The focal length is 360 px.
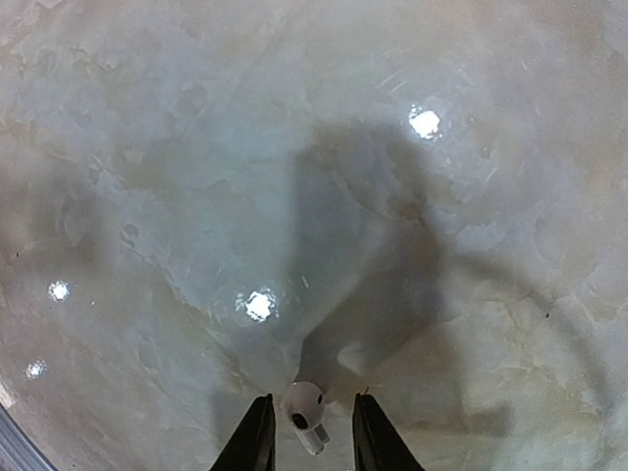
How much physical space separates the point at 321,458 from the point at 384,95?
0.408ft

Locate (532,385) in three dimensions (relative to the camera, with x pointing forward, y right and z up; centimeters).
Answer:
(9.4, 7.1, -4.9)

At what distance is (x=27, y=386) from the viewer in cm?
15.7

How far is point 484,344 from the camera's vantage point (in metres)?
0.095

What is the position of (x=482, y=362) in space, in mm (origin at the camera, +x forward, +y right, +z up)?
(97, 51, -39)

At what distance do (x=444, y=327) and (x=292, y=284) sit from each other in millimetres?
46

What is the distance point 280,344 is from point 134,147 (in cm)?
8.1

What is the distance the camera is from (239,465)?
0.200 feet

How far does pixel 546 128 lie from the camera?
80 mm

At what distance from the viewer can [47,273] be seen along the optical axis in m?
0.130

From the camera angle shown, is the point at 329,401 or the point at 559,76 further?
the point at 329,401

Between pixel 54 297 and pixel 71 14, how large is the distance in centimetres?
12.4

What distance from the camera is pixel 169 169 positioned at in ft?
0.348

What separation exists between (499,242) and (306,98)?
0.066 metres

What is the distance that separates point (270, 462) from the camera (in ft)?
0.277

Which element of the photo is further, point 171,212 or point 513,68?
point 171,212

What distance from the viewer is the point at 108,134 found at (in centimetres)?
10.9

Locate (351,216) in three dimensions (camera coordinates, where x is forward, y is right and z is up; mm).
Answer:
(97, 10, 5)

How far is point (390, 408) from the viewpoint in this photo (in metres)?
0.106

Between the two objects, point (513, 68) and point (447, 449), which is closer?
point (513, 68)

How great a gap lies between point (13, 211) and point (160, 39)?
0.370 ft
